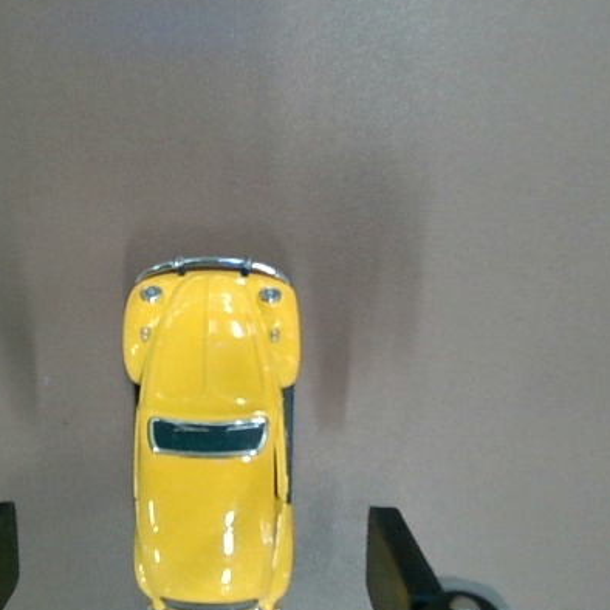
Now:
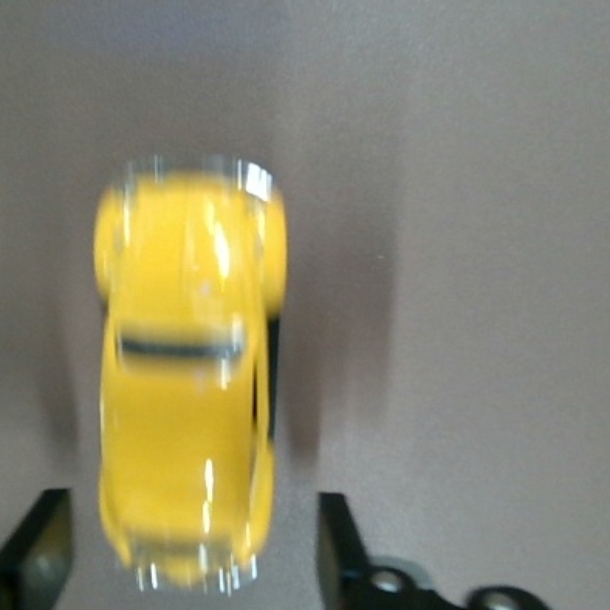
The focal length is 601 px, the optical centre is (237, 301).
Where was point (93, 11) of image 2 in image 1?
[93, 555]
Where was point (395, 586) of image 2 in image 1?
on the gripper
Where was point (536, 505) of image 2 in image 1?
out of view
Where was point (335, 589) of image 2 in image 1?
on the gripper
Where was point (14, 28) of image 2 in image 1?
[30, 564]
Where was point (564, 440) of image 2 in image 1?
out of view
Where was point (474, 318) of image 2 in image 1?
out of view
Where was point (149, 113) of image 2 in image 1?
out of view
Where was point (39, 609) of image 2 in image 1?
on the gripper
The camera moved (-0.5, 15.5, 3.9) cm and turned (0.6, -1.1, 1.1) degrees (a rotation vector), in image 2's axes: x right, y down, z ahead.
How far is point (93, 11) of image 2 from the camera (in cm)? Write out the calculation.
Same point in image 1: (93, 555)
Lens distortion: small
With the camera's turn undone = (93, 555) rotated by (-0.6, 1.1, -1.1) degrees = (109, 564)
Parallax in y = 564 - 11 = 553 px
Pixels from centre = 564 - 301 = 263 px
Depth = (focal length × move down - pixels from centre × move ahead) / parallax = (601 × 15.5 - 263 × 3.9) / 553 = (9315.5 - 1025.7) / 553 = 8289.8 / 553 = 15.0 cm
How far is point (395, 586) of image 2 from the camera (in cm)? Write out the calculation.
Same point in image 1: it moves with the camera, so can't triangulate
Depth by eye ≈ 11.0 cm
